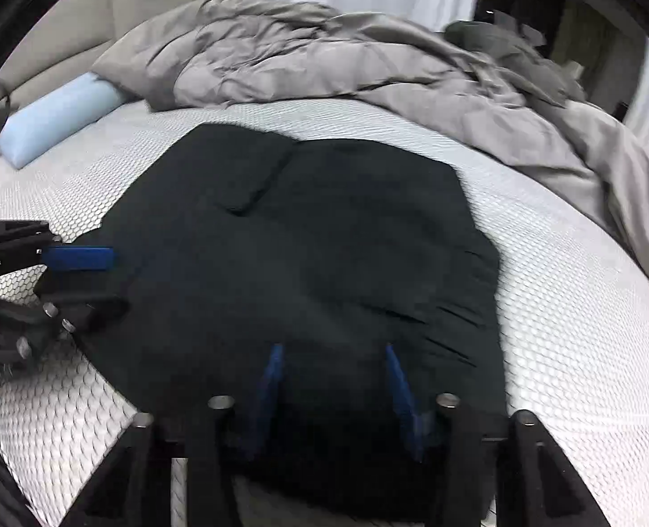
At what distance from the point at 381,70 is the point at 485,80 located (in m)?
0.218

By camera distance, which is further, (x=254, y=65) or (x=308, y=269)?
(x=254, y=65)

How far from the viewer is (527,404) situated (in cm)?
12.1

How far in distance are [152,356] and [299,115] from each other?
0.439 metres

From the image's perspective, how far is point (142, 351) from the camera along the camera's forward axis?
115mm

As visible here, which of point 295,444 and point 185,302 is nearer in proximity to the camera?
point 295,444

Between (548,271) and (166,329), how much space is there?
31.4 cm

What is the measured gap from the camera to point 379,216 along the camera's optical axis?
0.601 ft

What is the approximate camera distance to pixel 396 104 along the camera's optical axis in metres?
0.462

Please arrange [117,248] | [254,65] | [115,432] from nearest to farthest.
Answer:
[115,432] < [117,248] < [254,65]

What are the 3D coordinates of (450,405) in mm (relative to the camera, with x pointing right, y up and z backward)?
(42, -47, -76)

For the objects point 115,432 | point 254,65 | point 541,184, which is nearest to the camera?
point 115,432

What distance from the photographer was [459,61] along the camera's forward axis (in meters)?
0.421

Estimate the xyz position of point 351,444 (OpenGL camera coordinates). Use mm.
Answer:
(12, -79, -102)

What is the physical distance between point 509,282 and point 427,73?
0.495 metres

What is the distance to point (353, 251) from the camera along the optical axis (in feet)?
0.543

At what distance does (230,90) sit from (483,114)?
1.653 ft

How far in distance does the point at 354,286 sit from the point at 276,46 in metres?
0.701

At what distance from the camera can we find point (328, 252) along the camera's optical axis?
163 mm

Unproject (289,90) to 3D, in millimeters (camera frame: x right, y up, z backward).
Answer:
(-74, 362, -492)

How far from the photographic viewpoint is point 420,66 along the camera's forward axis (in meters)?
0.449

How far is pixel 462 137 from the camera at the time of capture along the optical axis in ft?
1.348

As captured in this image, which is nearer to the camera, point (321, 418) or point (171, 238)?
point (321, 418)
